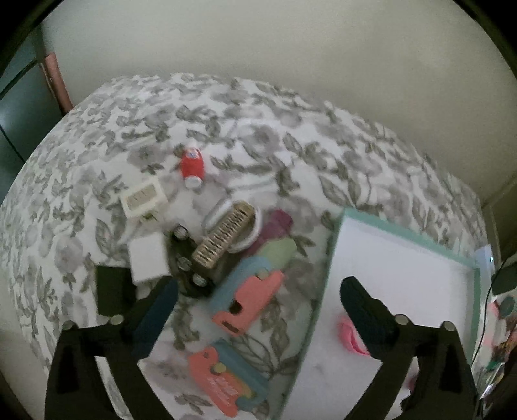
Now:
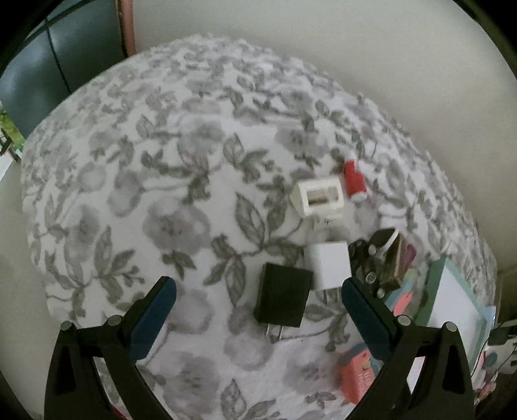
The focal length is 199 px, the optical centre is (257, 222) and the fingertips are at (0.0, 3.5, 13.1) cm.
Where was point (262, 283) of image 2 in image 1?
[97, 283]
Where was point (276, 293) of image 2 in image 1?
[103, 292]
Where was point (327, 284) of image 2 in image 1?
[138, 277]
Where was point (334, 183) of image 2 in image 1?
[150, 182]
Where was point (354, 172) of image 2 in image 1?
[186, 160]
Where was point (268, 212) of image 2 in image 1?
[115, 226]
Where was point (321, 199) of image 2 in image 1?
[141, 200]
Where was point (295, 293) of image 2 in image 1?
[114, 289]
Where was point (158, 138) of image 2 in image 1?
[61, 194]
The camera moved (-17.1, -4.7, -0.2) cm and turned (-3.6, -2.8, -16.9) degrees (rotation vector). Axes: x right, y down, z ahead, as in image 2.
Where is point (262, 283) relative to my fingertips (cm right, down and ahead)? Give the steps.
In image 1: (97, 283)
Lens distortion: too large to triangulate
Estimated depth: about 15.8 cm
Right of the camera: about 0.4 cm
Down from the camera: about 5.1 cm
Offset = (right, down, depth) - fingertips = (0.4, 5.1, 15.8) - (0.0, 3.5, 13.1) = (0.4, 1.6, 2.7) cm
Would closing now pinch that exact spot? no
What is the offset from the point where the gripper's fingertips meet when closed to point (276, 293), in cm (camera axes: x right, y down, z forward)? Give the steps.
In image 1: (103, 292)
Lens distortion: too large to triangulate
Estimated depth: about 15.3 cm
Right of the camera: about 1.5 cm
Down from the camera: about 5.8 cm
Offset = (right, down, depth) - fingertips = (1.5, 5.8, 15.3) - (0.0, 3.5, 13.1) = (1.5, 2.3, 2.2) cm
Would closing now pinch that exact spot? no
